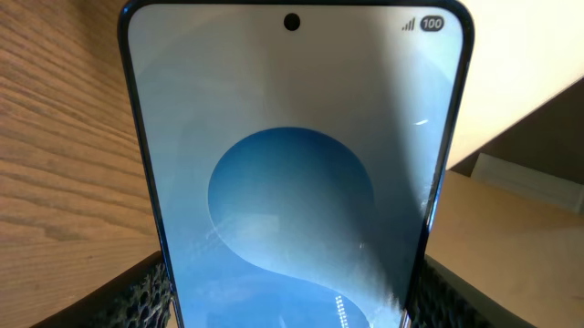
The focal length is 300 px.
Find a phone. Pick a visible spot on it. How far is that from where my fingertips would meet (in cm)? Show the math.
Where the fingertips would meet: pixel (291, 269), depth ~ 9.5 cm
Phone: pixel (295, 94), depth ~ 6.7 cm
Ahead = object depth - fingertip depth = 6.7 - 9.5 = -2.8 cm
Right of the fingertips ~ 0.1 cm
Down from the fingertips ~ -4.9 cm
Total distance = sqrt(ahead**2 + right**2 + down**2) = sqrt((-2.8)**2 + 0.1**2 + (-4.9)**2) = 5.6 cm
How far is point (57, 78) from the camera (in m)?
0.178
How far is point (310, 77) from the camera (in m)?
0.065
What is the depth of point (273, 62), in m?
0.064
